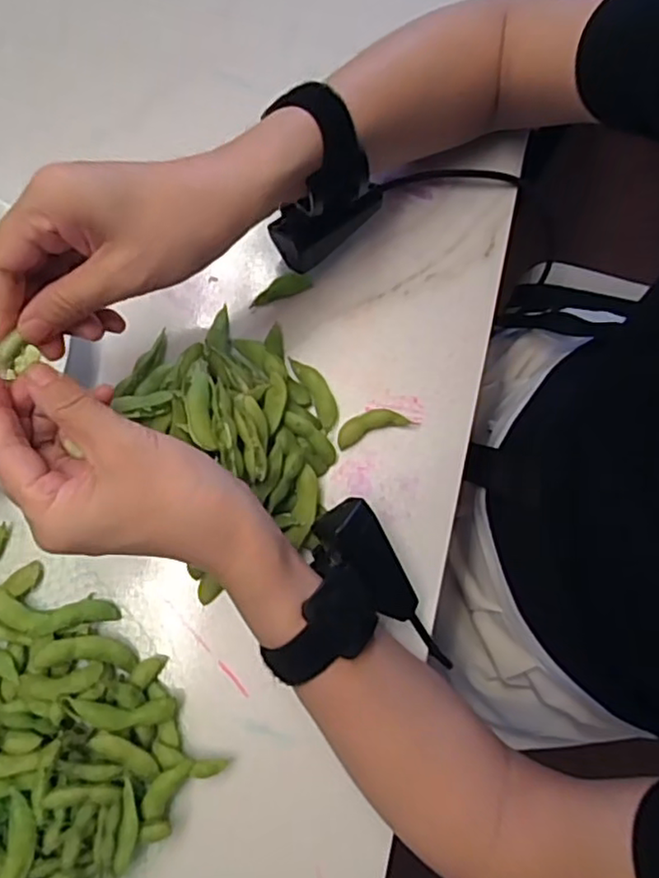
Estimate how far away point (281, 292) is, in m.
0.416
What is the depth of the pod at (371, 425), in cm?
40.6
